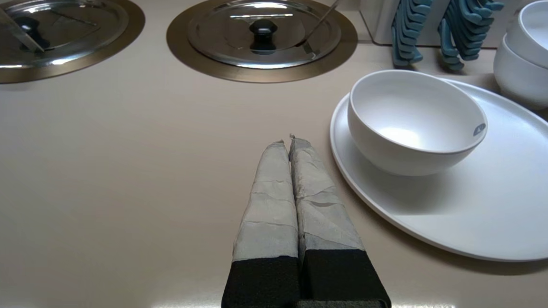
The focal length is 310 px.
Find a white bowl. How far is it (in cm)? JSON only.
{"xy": [415, 120], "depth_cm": 32.3}
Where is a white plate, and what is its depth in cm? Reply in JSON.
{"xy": [483, 208], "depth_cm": 28.5}
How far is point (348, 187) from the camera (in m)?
0.304
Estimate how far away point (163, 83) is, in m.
0.415
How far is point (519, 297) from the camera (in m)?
0.236
